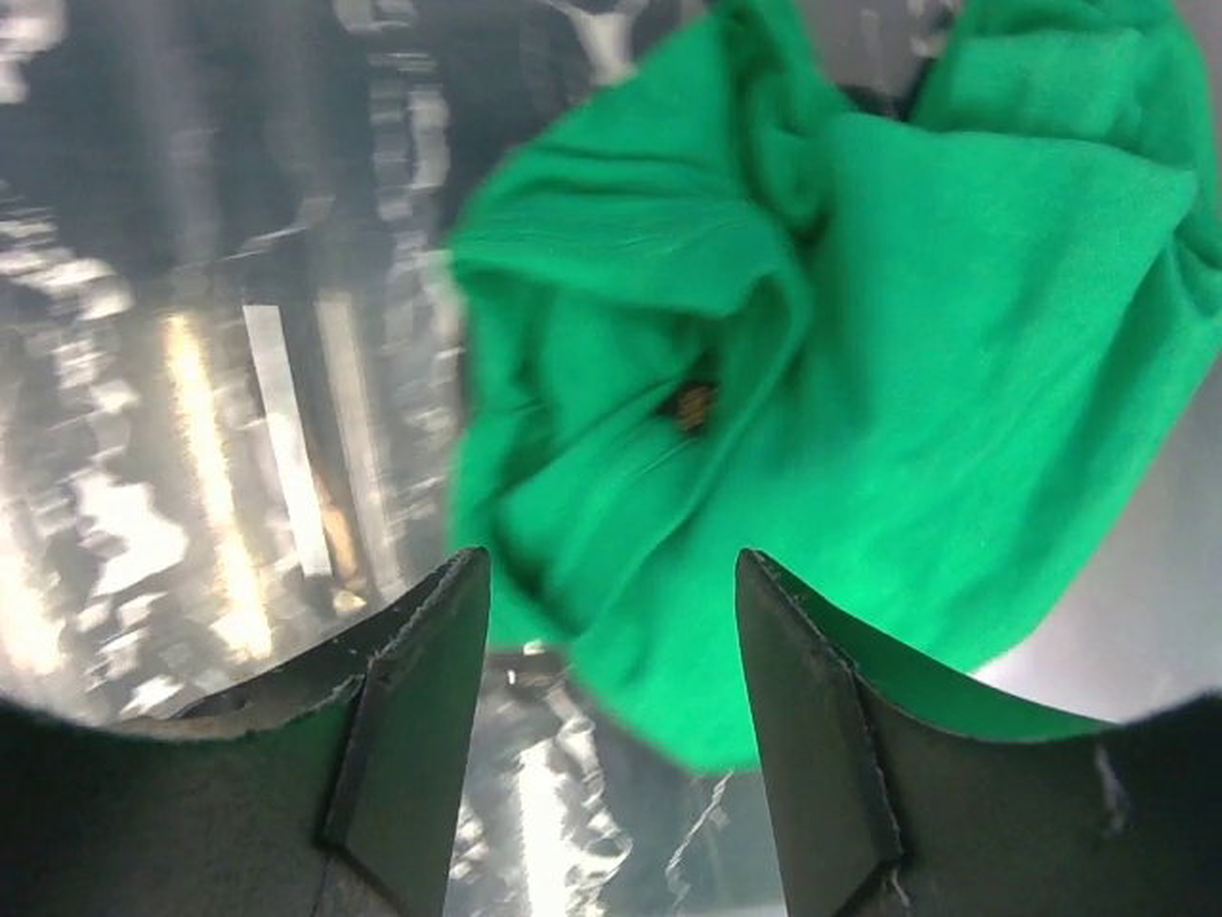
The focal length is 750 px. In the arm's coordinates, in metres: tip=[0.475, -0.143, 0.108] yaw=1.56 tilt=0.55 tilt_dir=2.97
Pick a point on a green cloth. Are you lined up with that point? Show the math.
Green cloth: at (948, 314)
Where the gripper would land: (593, 484)
Error right in the image ≈ 0.076 m
Error up in the image ≈ 0.046 m
Image right, in the arm's axes = (cos(yaw), sin(yaw)) = (cos(1.56), sin(1.56)) = (0.011, 1.000)
Image up, in the arm's axes = (-sin(yaw), cos(yaw)) = (-1.000, 0.011)
Move = error right * image right + error up * image up = 0.076 * (0.011, 1.000) + 0.046 * (-1.000, 0.011) = (-0.045, 0.077) m
Target = tip + move = (0.475, -0.143) + (-0.045, 0.077) = (0.430, -0.066) m
Distance to move = sqrt((-0.045)^2 + 0.077^2) = 0.089 m
Lined up (within 0.02 m)? 0.089 >= 0.02, so no
